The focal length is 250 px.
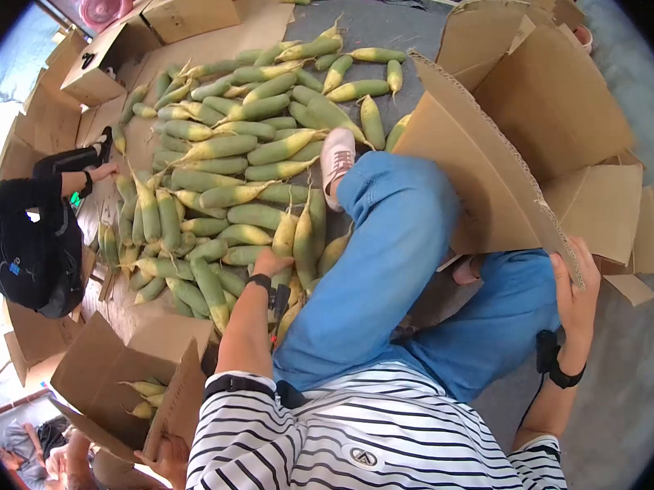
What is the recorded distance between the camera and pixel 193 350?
1.496ft

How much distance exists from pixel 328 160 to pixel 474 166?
1.324 ft

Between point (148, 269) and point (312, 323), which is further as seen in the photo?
point (148, 269)

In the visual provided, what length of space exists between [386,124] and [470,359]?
0.714 meters

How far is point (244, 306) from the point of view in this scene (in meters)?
0.388

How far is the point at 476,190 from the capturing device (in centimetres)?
37.8

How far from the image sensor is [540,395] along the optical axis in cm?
22.8

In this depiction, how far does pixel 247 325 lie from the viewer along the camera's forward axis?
0.350m

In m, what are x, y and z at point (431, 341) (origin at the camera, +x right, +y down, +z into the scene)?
(0.188, 0.171, 0.403)

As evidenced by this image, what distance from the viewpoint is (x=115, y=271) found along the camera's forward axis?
0.751 meters

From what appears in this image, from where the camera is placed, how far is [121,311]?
74.1 centimetres

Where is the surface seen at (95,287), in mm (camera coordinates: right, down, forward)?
(-1017, 175, 748)

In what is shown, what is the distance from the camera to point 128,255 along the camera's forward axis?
0.681m

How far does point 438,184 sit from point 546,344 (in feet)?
0.923

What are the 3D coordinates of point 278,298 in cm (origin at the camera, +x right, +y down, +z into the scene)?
(-9.8, 10.7, 49.8)

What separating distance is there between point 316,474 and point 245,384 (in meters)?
0.126

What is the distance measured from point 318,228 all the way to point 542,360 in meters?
0.578

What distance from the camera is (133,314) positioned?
74.4 cm

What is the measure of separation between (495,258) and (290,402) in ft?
1.525

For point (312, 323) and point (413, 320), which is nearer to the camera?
point (312, 323)

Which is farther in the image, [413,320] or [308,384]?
[413,320]
